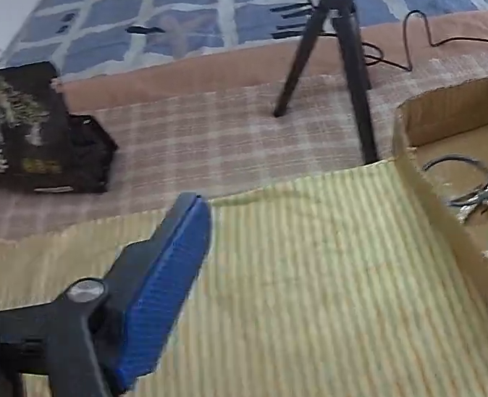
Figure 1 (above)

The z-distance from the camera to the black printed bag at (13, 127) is 41cm.
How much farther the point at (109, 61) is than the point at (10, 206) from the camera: 19cm.
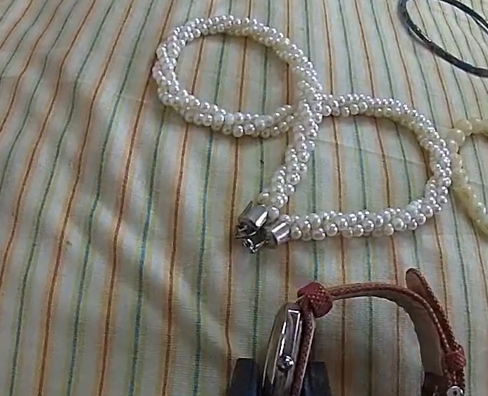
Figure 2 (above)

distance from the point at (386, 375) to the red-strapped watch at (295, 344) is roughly 4cm
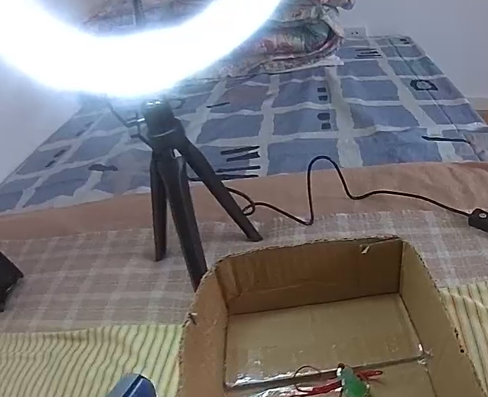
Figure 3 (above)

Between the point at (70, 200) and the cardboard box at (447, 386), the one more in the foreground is the cardboard box at (447, 386).
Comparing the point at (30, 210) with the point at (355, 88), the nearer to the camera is the point at (30, 210).
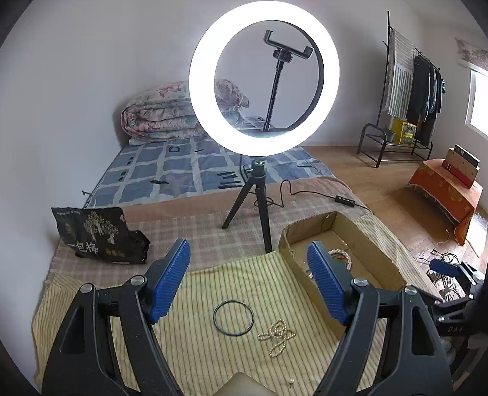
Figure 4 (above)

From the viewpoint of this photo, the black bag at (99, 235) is 31cm away.
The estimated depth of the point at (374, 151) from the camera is 186cm.
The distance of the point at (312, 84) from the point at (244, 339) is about 187cm.
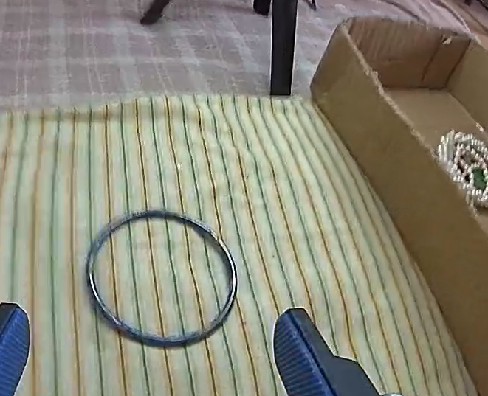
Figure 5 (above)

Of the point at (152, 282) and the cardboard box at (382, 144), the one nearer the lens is the point at (152, 282).
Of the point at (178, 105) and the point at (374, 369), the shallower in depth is the point at (374, 369).
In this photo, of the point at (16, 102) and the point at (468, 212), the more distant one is the point at (16, 102).
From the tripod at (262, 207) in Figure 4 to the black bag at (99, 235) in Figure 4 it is 34cm.
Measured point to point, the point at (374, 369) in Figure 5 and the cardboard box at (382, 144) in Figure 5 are 12cm apart.
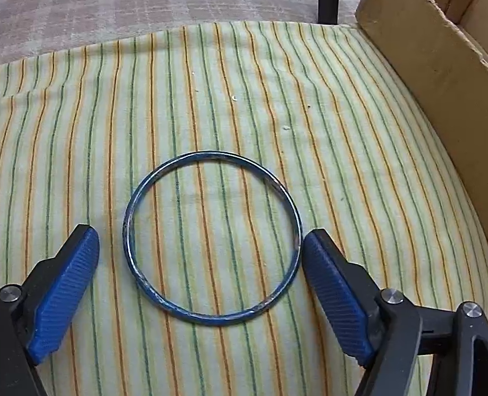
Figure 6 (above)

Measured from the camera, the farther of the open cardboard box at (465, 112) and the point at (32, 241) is the open cardboard box at (465, 112).
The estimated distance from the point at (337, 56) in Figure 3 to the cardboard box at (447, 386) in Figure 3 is 113cm.
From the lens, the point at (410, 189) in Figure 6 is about 14cm away.
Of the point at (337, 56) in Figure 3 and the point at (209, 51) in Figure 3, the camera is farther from the point at (337, 56) in Figure 3.
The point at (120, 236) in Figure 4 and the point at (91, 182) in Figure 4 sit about 52cm from each other.
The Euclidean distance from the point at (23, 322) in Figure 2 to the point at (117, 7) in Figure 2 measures 14cm.
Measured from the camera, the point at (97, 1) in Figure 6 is 16cm away.
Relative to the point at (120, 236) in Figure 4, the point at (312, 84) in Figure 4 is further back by 116cm.
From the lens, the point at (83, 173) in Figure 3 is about 76cm away.
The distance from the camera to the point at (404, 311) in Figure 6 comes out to 7cm.
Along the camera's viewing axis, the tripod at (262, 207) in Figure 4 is 38cm out.
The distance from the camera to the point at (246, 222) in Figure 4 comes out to 49cm.
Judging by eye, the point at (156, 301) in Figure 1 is 9cm from the camera.
